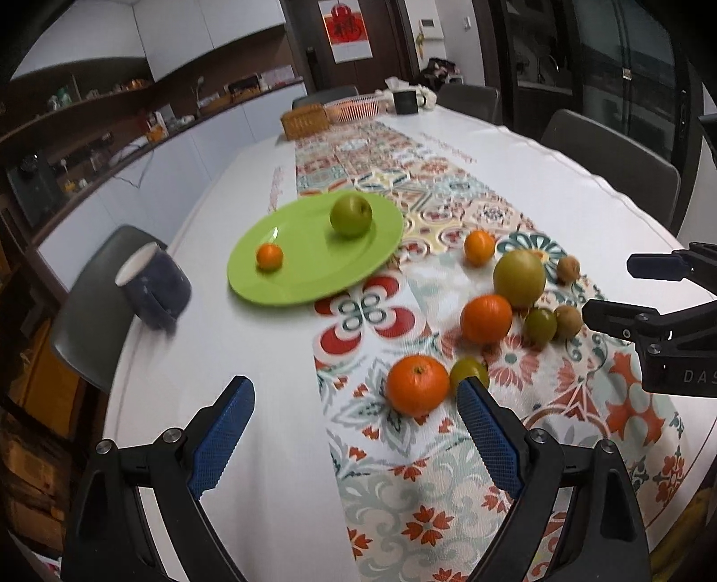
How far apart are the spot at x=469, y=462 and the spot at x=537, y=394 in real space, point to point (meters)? They're about 0.071 m apart.
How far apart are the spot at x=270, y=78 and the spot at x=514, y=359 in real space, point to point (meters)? They're about 2.311 m apart.
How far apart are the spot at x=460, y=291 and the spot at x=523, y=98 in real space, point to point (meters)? They're about 2.208 m apart.
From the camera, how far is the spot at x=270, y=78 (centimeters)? Depth: 148.4 cm.
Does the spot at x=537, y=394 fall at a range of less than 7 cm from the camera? Nope
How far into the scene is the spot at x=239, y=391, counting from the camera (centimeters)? Maybe 10.1 cm.
